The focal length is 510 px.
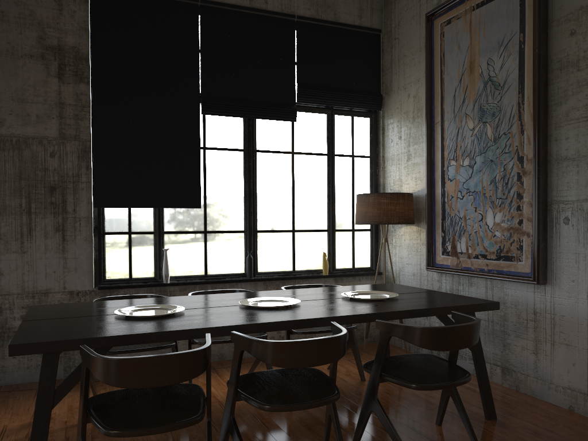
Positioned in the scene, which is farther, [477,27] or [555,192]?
[477,27]

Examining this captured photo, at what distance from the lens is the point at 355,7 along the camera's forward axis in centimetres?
697

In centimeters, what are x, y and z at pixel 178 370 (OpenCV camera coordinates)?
(-62, 72, 275)

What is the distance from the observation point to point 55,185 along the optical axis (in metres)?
5.55

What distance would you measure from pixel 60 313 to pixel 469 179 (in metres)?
4.25

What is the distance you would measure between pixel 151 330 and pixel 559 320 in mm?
3601

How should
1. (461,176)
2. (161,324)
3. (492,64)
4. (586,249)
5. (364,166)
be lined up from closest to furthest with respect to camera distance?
(161,324) → (586,249) → (492,64) → (461,176) → (364,166)

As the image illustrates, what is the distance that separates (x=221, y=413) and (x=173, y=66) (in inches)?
156

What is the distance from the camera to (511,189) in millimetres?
5036

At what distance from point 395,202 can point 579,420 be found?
293cm

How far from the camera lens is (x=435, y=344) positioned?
3.39 m

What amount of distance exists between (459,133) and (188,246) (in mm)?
3432

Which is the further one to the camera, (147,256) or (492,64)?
(147,256)

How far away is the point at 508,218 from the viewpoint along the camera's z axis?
16.7 ft

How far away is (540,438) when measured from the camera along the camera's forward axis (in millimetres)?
3957

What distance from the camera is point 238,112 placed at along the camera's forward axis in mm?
6328

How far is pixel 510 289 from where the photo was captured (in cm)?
515

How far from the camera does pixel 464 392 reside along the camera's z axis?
5049mm

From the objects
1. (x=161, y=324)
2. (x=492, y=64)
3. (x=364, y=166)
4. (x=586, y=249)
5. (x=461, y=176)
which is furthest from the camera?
(x=364, y=166)

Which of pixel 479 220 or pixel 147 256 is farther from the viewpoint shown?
pixel 147 256

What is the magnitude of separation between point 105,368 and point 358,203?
14.0 feet

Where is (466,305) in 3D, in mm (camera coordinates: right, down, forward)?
(1432, 571, 4223)

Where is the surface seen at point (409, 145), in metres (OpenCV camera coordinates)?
(1.51, -1.19, 6.65)
